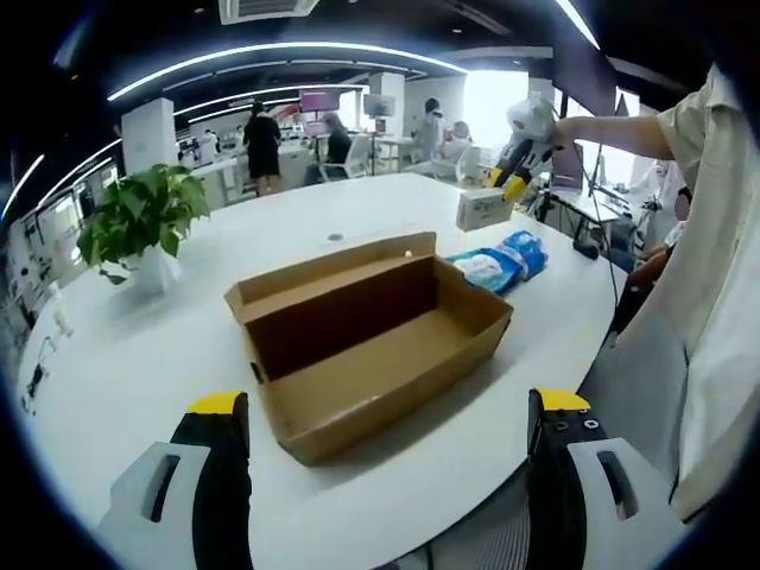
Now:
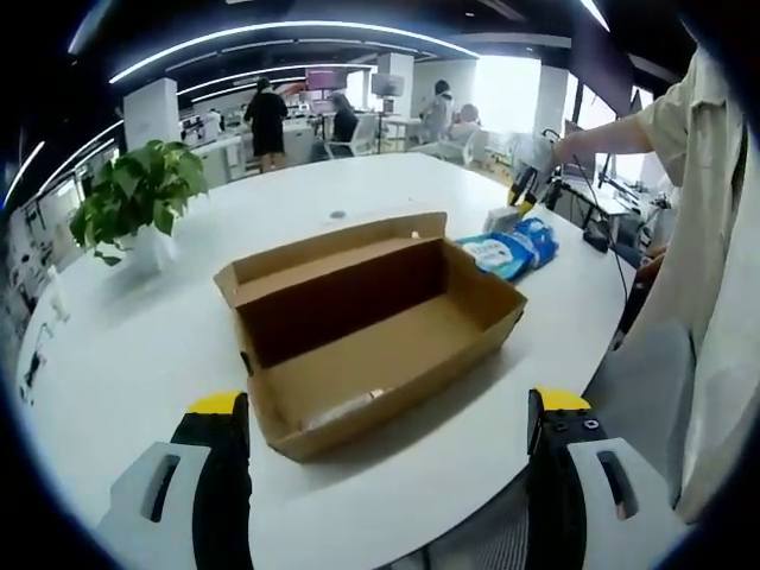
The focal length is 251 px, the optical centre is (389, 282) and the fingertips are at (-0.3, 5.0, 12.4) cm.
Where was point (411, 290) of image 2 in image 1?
[405, 305]
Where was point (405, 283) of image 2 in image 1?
[399, 299]
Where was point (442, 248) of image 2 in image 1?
[433, 265]
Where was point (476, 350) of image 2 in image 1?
[467, 358]
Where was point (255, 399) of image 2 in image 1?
[265, 406]
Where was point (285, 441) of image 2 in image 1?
[293, 440]
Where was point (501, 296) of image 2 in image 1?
[489, 307]
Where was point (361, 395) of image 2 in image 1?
[362, 401]
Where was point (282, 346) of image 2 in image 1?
[287, 358]
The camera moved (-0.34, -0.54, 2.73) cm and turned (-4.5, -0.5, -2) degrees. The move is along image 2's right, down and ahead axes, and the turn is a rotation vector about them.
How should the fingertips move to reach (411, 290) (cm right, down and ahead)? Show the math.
Match in image 1: (405, 305)
Lens distortion: small
Without the rotation = (405, 305) rotated by (4.5, 0.5, 2) degrees = (407, 286)
Disparity in x = 407 - 411 = -4 px, too small to triangulate
Depth by eye ≈ 36.7 cm
Right of the camera = (x - centre x) * depth / focal length = (411 - 389) * 36.7 / 251 = 3.2 cm
Down from the camera = (y - centre y) * depth / focal length = (290 - 282) * 36.7 / 251 = 1.2 cm
From the fingertips = (right, down, depth) - fingertips = (3.2, 1.2, 36.7) - (-0.3, 5.0, 12.4) = (3.5, -3.8, 24.3) cm
Between the fingers? no
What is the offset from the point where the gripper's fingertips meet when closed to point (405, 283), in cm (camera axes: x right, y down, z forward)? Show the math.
Match in image 1: (399, 299)
Lens distortion: small
Without the rotation = (399, 299) rotated by (4.5, 0.5, 2) degrees = (401, 280)
Disparity in x = 401 - 405 = -4 px, too small to triangulate
Depth by eye ≈ 35.3 cm
Right of the camera = (x - centre x) * depth / focal length = (405 - 389) * 35.3 / 251 = 2.3 cm
Down from the camera = (y - centre y) * depth / focal length = (283 - 282) * 35.3 / 251 = 0.1 cm
From the fingertips = (right, down, depth) - fingertips = (2.3, 0.1, 35.3) - (-0.3, 5.0, 12.4) = (2.6, -4.9, 22.9) cm
Between the fingers? no
